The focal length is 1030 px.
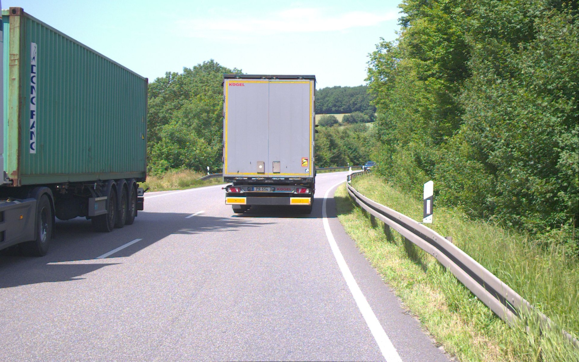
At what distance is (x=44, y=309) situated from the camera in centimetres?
1071

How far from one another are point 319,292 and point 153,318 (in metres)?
2.75

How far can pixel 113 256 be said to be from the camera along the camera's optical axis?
16.7m

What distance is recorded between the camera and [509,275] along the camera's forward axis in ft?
28.7

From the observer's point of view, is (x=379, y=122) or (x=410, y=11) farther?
(x=379, y=122)

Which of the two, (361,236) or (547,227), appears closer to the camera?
(547,227)

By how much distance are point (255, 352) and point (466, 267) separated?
10.4ft

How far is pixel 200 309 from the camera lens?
35.5 feet

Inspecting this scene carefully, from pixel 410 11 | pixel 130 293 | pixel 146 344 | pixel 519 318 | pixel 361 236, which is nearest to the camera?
pixel 519 318

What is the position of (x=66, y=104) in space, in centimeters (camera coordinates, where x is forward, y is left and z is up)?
(1740, 373, 122)

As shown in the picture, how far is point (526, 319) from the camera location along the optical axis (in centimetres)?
732

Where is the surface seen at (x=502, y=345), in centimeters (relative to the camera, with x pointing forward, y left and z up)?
(839, -175, -135)

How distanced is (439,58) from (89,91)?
64.8 ft

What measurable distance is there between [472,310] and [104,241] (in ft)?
36.4

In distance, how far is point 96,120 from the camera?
19781mm

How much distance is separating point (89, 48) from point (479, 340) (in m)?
12.3

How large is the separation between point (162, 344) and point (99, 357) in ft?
2.45

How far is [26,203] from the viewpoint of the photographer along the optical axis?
15.2m

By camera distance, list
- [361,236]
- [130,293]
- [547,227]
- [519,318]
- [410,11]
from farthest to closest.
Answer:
[410,11] > [361,236] > [547,227] > [130,293] > [519,318]

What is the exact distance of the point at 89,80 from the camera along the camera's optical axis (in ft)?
62.6

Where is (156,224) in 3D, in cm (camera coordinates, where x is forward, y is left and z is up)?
(2487, 317, -112)

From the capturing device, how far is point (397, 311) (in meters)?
10.8

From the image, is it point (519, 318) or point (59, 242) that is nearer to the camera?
point (519, 318)
